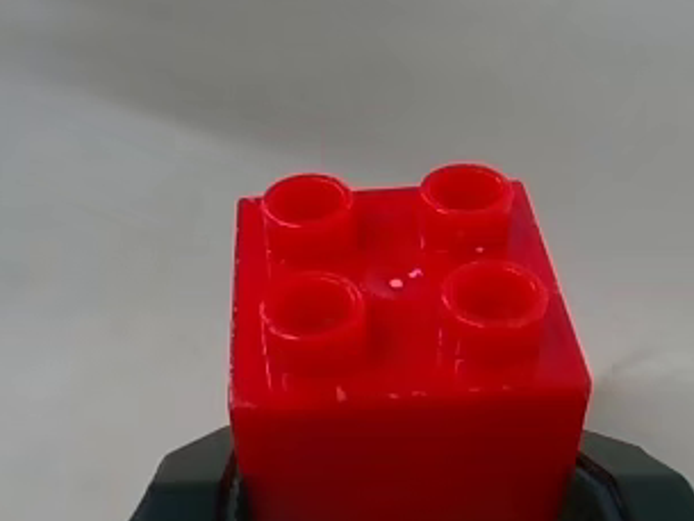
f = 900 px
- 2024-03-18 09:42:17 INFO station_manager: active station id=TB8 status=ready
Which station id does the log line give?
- The station id is TB8.
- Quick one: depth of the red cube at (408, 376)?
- 3.0 inches
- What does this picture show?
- A red toy building block with four round studs on top is held between two dark gripper fingers.
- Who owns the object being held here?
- The photo can't tell me who owns it.
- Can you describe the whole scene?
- A red plastic building block sits between dark gripper fingers at the bottom of the view, with its four hollow studs visible. It has a few small pale marks on its top and edges. Behind it is a plain, pale grey surface with some soft shadows.
